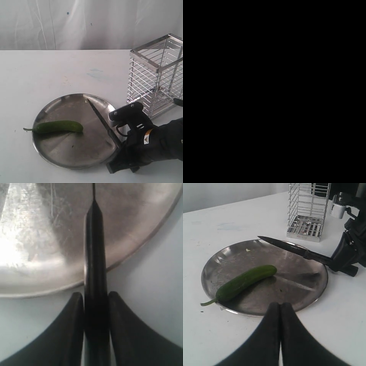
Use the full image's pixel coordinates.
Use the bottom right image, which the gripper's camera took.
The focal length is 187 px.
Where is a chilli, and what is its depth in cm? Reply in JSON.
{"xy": [245, 281], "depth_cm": 35.5}
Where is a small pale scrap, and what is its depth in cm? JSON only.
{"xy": [247, 250], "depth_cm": 45.8}
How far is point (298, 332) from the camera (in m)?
0.081
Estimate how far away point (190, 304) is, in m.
0.325
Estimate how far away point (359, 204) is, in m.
0.338
